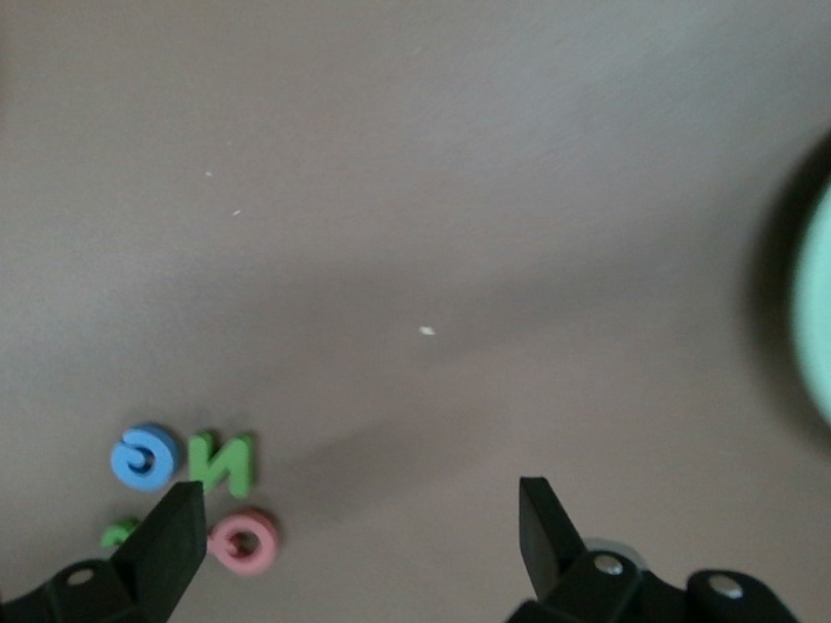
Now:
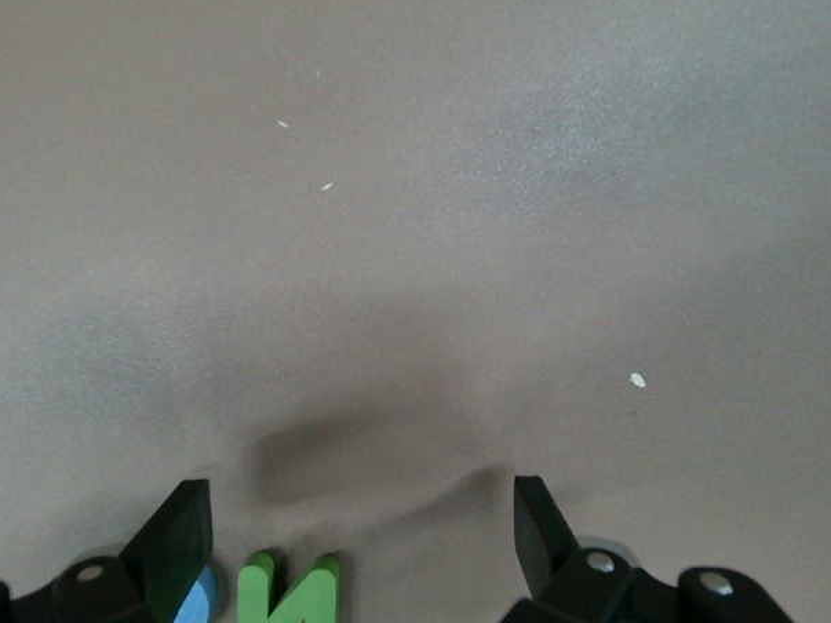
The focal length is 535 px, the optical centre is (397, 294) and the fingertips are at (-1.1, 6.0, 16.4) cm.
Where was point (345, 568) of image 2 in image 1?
[255, 441]
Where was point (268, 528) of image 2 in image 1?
[207, 416]
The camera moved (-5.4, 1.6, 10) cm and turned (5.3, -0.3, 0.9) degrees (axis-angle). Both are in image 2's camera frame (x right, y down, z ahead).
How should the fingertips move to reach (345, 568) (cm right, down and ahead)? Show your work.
In image 1: (255, 441)
Lens distortion: small
Without the rotation = (255, 441) rotated by (-5.3, 0.3, -0.9) degrees = (256, 498)
Shift in x = 256 - 345 = -89 px
Pixels from centre = 256 - 397 = -141 px
Depth = (focal length · move right - pixels from centre · move ahead) / shift = (535 · (-5.4) - (-141) · 10) / (-89) = (-2889 - (-1410)) / (-89) = -1479 / (-89) = 16.6 cm
Right of the camera = (x - centre x) · depth / focal length = (345 - 397) · 16.6 / 535 = -1.6 cm
Down from the camera = (y - centre y) · depth / focal length = (568 - 294) · 16.6 / 535 = 8.5 cm
From the fingertips = (right, down, depth) - fingertips = (-1.6, 8.5, 16.6) - (-1.1, 6.0, 16.4) = (-0.5, 2.5, 0.2) cm
If I closed now, would that point be between the fingertips? no
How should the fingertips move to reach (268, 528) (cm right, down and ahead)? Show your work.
In image 1: (207, 416)
Lens distortion: small
Without the rotation = (207, 416) rotated by (-5.3, 0.3, -0.9) degrees = (208, 472)
Shift in x = 208 - 268 = -60 px
Pixels from centre = 208 - 397 = -189 px
Depth = (focal length · move right - pixels from centre · move ahead) / shift = (535 · (-5.4) - (-189) · 10) / (-60) = (-2889 - (-1890)) / (-60) = -999 / (-60) = 16.6 cm
Right of the camera = (x - centre x) · depth / focal length = (268 - 397) · 16.6 / 535 = -4.0 cm
Down from the camera = (y - centre y) · depth / focal length = (528 - 294) · 16.6 / 535 = 7.3 cm
From the fingertips = (right, down, depth) - fingertips = (-4.0, 7.3, 16.6) - (-1.1, 6.0, 16.4) = (-2.9, 1.3, 0.2) cm
If I closed now, would that point be between the fingertips? maybe
